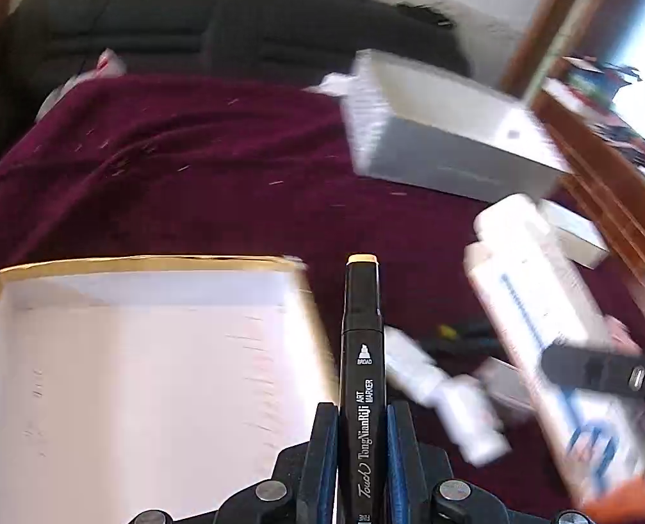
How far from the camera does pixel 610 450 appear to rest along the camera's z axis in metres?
0.101

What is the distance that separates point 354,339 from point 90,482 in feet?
0.616

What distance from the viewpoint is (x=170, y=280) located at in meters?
0.257

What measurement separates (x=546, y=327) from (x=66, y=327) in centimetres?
29.2

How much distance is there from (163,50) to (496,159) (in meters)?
1.190

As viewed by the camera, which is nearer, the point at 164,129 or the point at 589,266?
the point at 164,129

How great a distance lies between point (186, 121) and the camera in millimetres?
468

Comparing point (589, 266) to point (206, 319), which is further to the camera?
point (589, 266)

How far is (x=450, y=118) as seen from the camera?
1.929 feet

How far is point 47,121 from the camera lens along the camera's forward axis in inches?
16.15

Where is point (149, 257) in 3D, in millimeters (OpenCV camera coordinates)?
(-122, -6, 260)

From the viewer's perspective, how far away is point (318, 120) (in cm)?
54.7

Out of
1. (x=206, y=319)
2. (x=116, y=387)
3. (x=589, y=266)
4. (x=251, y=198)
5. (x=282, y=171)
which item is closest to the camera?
(x=116, y=387)

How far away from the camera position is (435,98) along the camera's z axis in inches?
22.14

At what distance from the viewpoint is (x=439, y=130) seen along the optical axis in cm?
41.6

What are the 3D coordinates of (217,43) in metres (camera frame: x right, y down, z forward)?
(-0.365, -0.749, 1.159)

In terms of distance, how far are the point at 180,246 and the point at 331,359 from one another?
16.1cm

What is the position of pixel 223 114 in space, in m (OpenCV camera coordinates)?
(-0.138, -0.206, 0.507)

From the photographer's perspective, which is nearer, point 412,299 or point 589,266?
point 412,299

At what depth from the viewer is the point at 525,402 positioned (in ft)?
0.841

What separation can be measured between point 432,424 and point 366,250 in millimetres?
180

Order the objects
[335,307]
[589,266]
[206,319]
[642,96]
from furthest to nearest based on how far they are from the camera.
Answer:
1. [642,96]
2. [589,266]
3. [335,307]
4. [206,319]

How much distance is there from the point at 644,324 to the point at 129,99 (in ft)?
2.775
